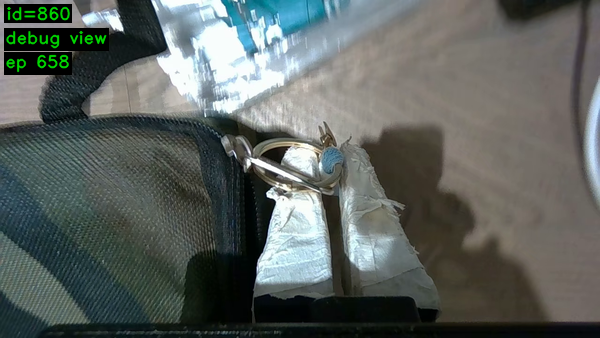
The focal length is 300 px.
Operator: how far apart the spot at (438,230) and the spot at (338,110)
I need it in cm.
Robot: 13.9 centimetres.
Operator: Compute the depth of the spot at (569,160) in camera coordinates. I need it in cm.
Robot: 25.9 centimetres.
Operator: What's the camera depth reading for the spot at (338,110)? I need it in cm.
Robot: 26.8 centimetres.
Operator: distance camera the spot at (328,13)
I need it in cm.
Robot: 24.5 centimetres.
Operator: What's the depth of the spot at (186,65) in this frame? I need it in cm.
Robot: 25.5 centimetres.
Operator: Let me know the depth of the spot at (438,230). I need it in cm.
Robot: 26.8 centimetres.
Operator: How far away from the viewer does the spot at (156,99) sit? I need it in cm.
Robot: 26.4 centimetres.
